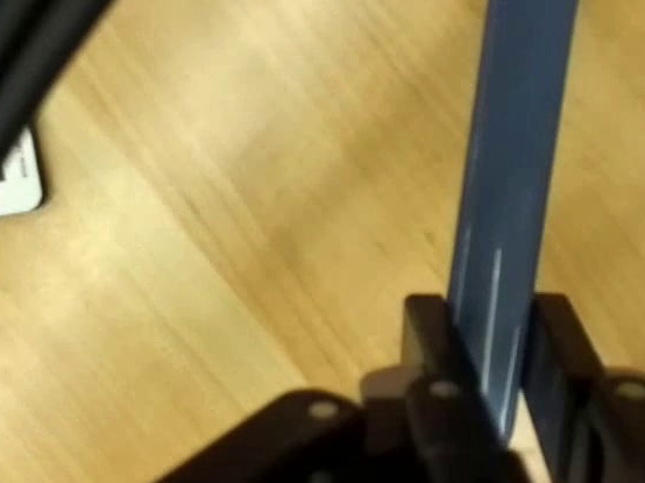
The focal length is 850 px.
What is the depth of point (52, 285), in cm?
27.7
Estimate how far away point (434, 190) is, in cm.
26.5
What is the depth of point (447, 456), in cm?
10.3
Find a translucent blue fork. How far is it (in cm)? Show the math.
Position in the image: (514, 107)
Edges: (469, 132), (556, 146)
Span in pixels = √((556 − 469)² + (146 − 132)²) = 88 px
Real span ≈ 1.5 cm
Distance = focal length × real span / span in pixels = 850 × 1.5 / 88 = 14.5 cm
